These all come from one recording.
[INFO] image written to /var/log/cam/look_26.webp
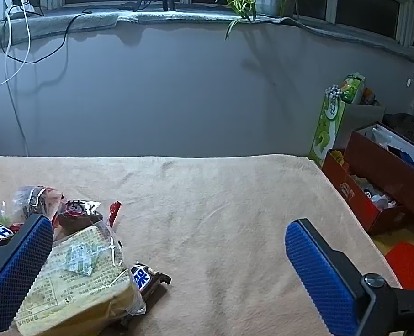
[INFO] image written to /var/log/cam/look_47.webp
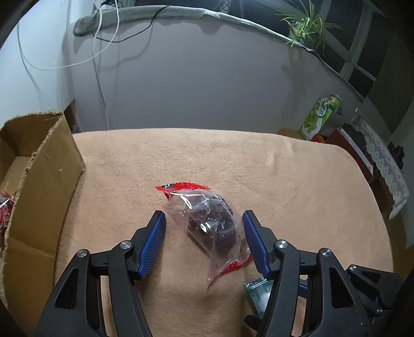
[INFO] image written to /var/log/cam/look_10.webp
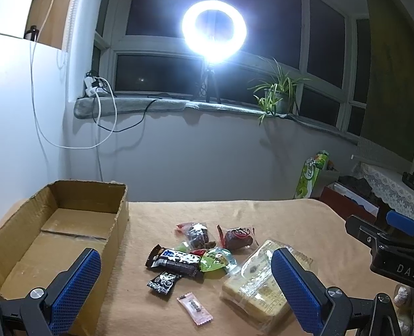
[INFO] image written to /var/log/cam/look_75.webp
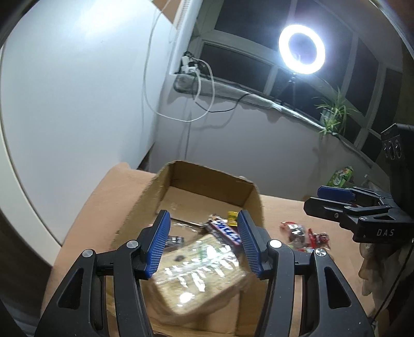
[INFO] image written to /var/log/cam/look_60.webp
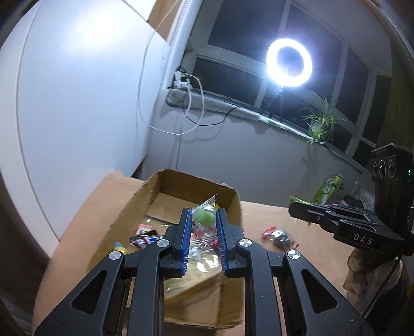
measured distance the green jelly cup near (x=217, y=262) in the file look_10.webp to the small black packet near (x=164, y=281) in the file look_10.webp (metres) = 0.079
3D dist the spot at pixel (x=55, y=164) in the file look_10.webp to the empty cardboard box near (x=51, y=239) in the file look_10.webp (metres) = 0.434
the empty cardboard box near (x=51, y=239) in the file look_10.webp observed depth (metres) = 0.242
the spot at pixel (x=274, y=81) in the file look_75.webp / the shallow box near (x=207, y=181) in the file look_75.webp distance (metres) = 1.346
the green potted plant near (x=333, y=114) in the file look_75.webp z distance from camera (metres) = 0.565
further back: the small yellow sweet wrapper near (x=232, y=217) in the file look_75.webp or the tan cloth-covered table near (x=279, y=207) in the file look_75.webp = tan cloth-covered table
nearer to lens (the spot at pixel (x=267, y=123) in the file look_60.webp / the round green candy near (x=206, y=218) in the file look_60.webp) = round green candy near (x=206, y=218) in the file look_60.webp
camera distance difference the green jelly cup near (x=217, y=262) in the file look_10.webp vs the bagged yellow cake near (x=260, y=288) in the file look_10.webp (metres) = 0.061
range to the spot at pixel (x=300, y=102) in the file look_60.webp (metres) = 1.287
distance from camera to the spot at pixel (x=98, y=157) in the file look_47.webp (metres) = 0.141
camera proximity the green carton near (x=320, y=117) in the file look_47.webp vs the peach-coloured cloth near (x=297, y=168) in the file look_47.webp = peach-coloured cloth
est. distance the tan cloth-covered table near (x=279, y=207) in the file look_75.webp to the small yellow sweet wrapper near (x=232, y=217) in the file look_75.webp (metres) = 0.154
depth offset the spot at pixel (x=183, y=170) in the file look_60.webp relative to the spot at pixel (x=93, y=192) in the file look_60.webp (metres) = 0.514
